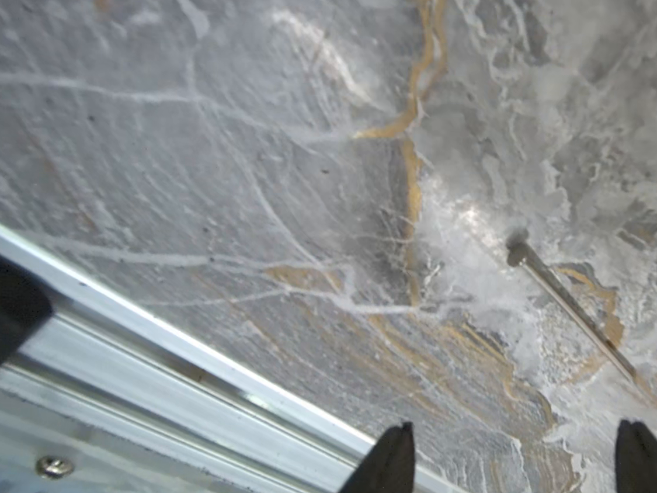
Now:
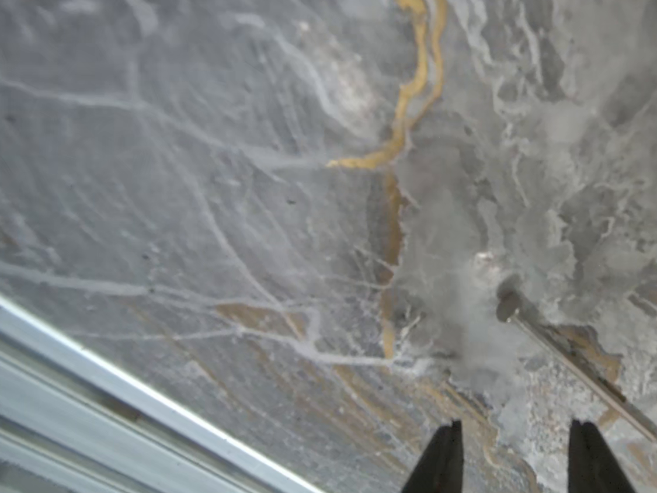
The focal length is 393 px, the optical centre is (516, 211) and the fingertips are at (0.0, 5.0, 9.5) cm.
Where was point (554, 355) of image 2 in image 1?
[556, 297]
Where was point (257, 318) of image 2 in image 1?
[302, 277]
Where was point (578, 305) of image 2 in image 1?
[575, 244]
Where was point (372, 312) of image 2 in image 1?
[399, 265]
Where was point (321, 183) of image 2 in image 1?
[349, 152]
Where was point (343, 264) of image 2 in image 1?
[371, 223]
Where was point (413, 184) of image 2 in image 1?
[426, 147]
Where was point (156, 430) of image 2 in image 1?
[219, 387]
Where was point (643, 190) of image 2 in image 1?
[623, 136]
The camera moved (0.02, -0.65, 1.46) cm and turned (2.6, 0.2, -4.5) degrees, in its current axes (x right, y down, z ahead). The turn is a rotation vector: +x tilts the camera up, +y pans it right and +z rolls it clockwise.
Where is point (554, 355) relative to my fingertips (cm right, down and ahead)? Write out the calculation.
Match in image 1: (556, 297)
Lens distortion: small, but non-square pixels can throw off triangulation
Depth by eye ≈ 10.6 cm
Right of the camera ≈ 1.0 cm
Down from the camera ≈ 3.6 cm
From the fingertips = (right, down, depth) - fingertips = (1.0, 3.6, 10.6) - (0.0, 5.0, 9.5) = (1.0, -1.4, 1.1) cm
Between the fingers? no
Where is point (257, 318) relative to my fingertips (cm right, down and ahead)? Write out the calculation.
Match in image 1: (302, 277)
Lens distortion: small
Corrected for the turn = (302, 277) rotated by (-2.6, -0.2, 4.5) degrees = (293, 278)
Shift in y = 278 - 318 = -40 px
Pixels from centre = 278 - 211 = 67 px
Depth = (focal length * move down - pixels from centre * move ahead) / shift = (393 * (-0.65) - 67 * 1.46) / (-40) = (-255.45 - 97.82) / (-40) = -353.27 / (-40) = 8.8 cm
Right of the camera ≈ -5.8 cm
Down from the camera ≈ 2.2 cm
From the fingertips = (right, down, depth) - fingertips = (-5.8, 2.2, 8.8) - (0.0, 5.0, 9.5) = (-5.8, -2.8, -0.7) cm
Between the fingers? no
